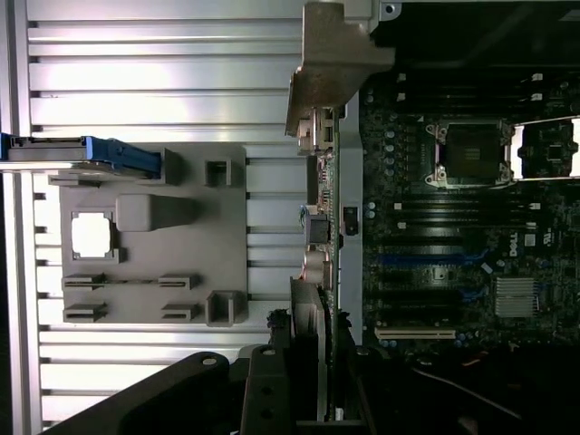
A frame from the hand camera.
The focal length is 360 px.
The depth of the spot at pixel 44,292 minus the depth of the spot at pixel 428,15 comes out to 0.167 m.
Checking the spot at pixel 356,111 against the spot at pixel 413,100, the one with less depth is the spot at pixel 356,111.
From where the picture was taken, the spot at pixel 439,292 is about 0.395 m away.
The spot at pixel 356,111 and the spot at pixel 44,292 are 0.418 m apart.
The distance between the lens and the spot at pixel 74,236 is 0.398 m.
